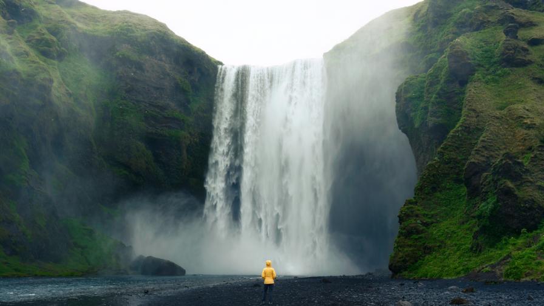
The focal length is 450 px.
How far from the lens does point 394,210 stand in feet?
207

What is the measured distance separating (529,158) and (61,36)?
2430 inches

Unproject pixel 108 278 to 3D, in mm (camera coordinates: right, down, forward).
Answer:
(-14703, 11362, 40969)

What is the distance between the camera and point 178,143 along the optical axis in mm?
65062

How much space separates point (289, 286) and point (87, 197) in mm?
38558

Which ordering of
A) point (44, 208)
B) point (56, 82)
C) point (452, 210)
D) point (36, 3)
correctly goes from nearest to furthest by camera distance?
point (452, 210) < point (44, 208) < point (56, 82) < point (36, 3)

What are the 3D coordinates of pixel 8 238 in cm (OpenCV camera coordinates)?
(-2539, 829, 4381)

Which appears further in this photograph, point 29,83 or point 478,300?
point 29,83

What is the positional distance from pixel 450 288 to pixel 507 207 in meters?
9.29

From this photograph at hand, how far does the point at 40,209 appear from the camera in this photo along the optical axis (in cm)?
4925

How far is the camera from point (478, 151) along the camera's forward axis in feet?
115

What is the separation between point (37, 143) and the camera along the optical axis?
52.7m

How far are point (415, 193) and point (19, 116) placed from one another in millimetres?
43635

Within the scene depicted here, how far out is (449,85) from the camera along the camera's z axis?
4550cm

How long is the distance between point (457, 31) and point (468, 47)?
6714 millimetres

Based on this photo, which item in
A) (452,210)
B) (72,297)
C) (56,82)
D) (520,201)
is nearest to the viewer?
(72,297)

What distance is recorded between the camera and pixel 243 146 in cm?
6769

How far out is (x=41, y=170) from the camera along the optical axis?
52969 mm

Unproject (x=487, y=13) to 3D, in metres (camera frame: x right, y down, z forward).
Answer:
(24.82, -16.14, 52.38)

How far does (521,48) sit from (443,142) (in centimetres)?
1399

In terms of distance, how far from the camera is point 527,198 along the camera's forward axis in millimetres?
28516

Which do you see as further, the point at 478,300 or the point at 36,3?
the point at 36,3

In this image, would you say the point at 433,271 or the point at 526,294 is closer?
the point at 526,294
